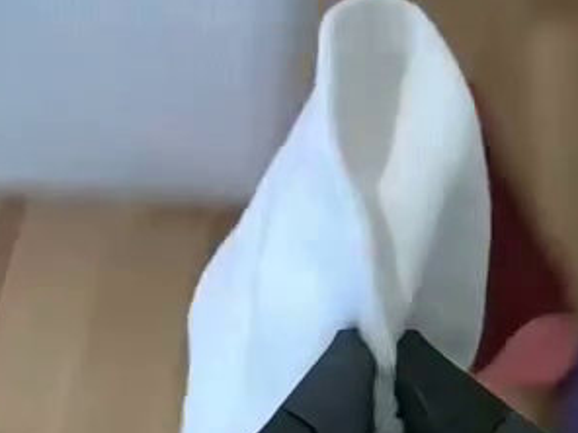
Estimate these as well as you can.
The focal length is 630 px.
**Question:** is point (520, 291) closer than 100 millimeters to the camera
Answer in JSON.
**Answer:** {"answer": false}

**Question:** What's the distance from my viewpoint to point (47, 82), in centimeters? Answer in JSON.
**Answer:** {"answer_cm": 23}

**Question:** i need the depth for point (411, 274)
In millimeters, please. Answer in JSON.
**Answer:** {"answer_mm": 105}

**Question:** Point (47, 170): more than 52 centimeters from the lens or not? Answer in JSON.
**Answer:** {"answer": false}

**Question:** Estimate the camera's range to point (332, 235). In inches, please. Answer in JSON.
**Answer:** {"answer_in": 4}

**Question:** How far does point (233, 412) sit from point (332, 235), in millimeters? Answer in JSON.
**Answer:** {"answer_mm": 47}

